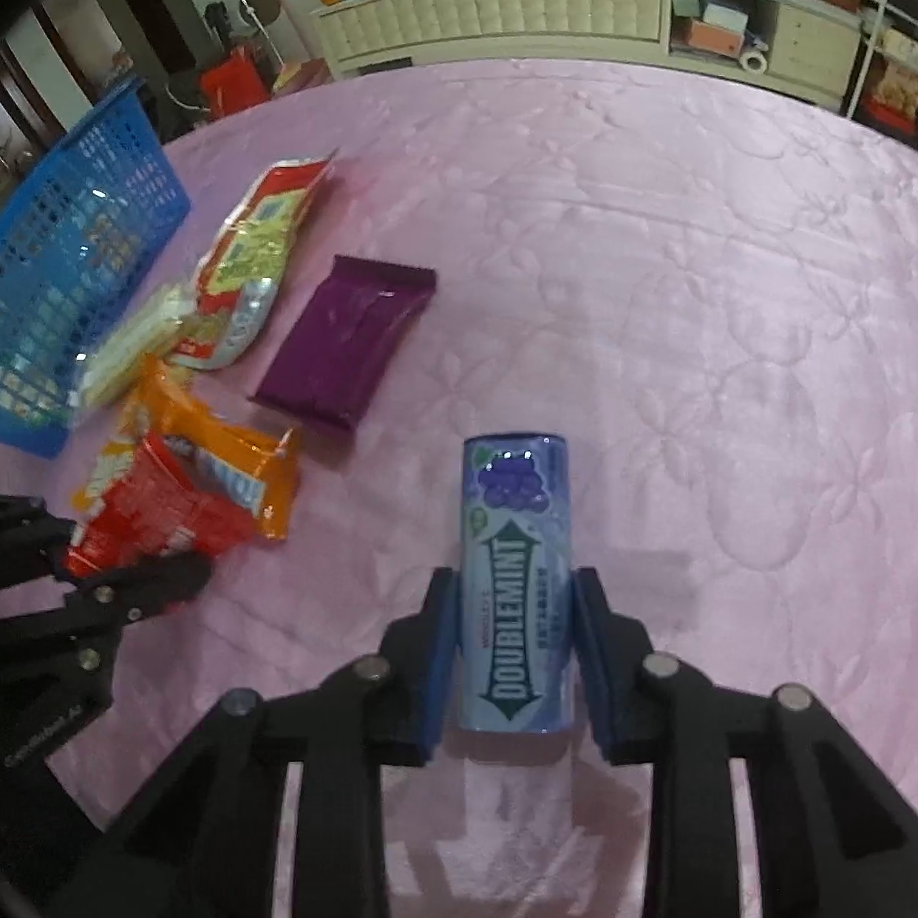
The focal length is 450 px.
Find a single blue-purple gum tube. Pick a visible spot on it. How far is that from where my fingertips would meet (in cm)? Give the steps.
Where the fingertips would meet: pixel (517, 589), depth ≈ 12.9 cm
Single blue-purple gum tube: pixel (517, 591), depth ≈ 10.6 cm
Ahead = object depth − fingertip depth = 10.6 − 12.9 = -2.3 cm
Right of the fingertips ≈ 0.0 cm
Down from the fingertips ≈ -0.6 cm
Distance = √(ahead² + right² + down²) = √((-2.3)² + 0.0² + (-0.6)²) = 2.4 cm
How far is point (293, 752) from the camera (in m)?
0.06
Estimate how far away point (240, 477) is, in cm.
13.0
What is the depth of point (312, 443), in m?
0.15
